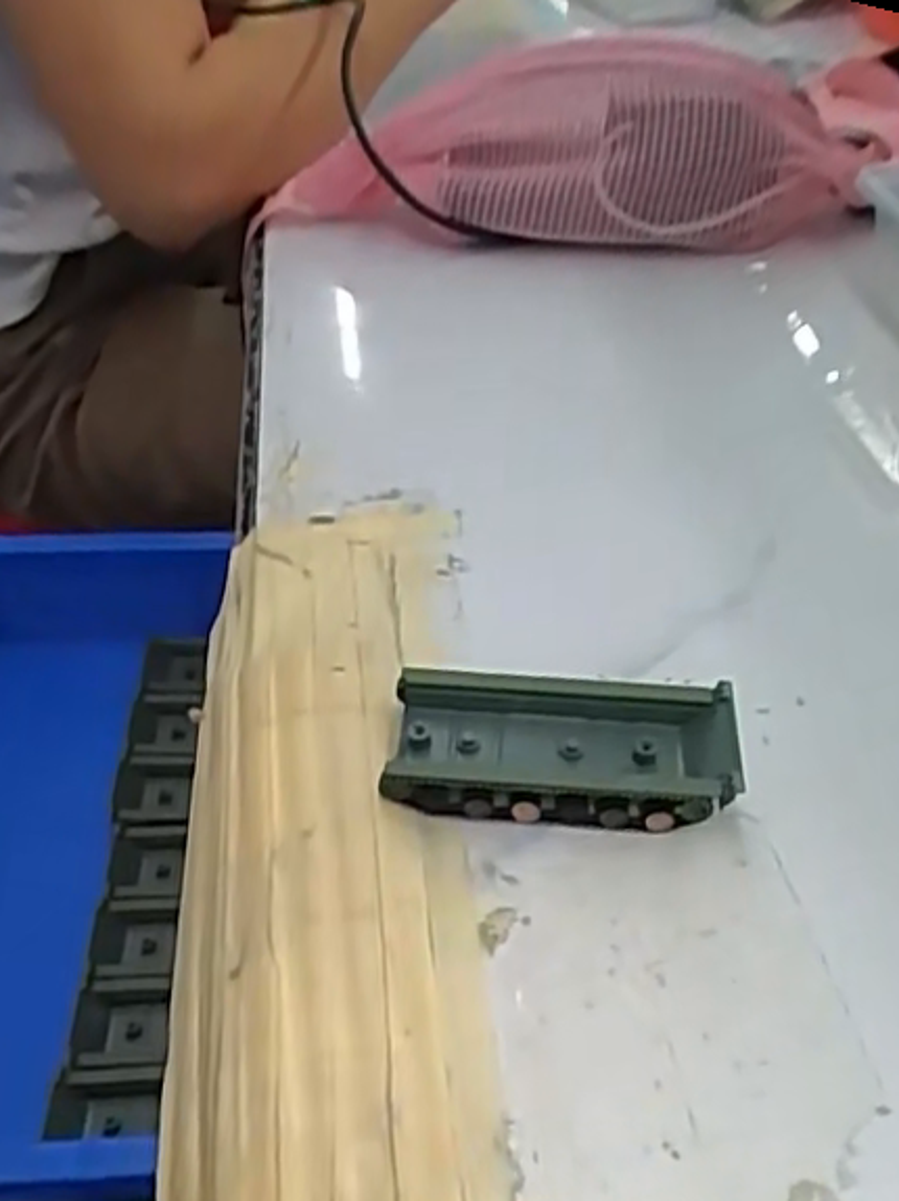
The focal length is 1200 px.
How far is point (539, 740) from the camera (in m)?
0.34
